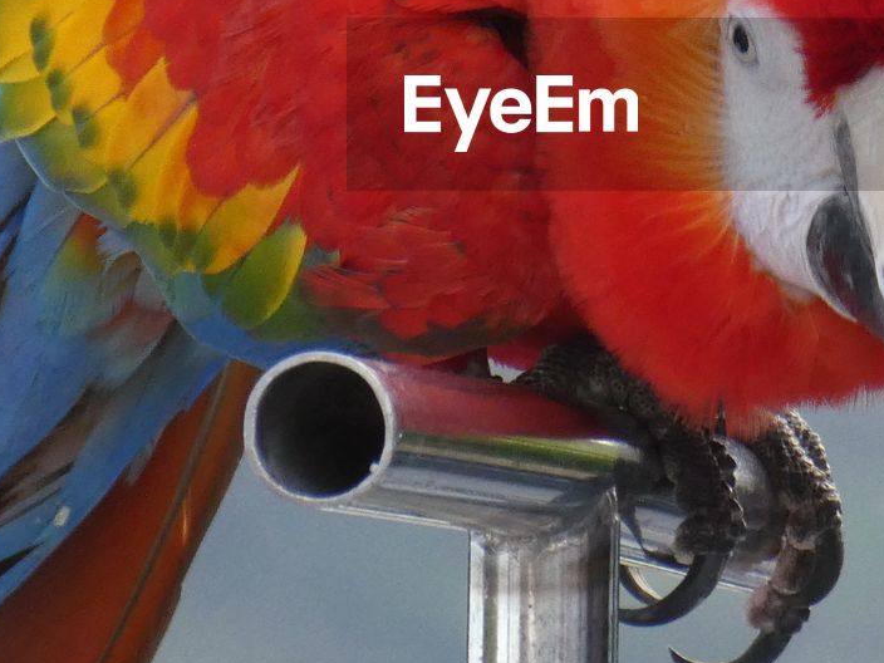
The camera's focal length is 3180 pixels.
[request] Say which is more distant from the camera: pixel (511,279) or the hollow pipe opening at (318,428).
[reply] Pixel (511,279) is deeper.
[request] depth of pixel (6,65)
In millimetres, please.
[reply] Roughly 748 millimetres from the viewpoint.
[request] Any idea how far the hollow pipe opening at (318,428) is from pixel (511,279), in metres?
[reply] Around 0.149 metres, point to point.
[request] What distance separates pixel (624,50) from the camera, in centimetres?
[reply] Approximately 63.3 centimetres.
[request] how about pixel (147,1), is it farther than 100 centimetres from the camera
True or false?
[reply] false
